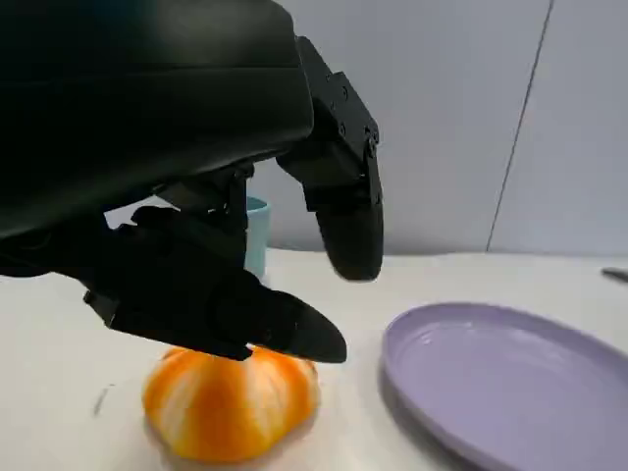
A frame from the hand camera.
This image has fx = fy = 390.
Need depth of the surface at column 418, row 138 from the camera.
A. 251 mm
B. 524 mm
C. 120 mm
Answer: B.
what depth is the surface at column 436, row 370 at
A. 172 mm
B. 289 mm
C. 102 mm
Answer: B.
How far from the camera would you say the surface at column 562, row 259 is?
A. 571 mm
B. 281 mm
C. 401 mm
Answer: A.
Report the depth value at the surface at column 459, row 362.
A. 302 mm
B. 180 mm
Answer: A.
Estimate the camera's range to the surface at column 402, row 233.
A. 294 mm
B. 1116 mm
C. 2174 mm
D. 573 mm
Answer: D.
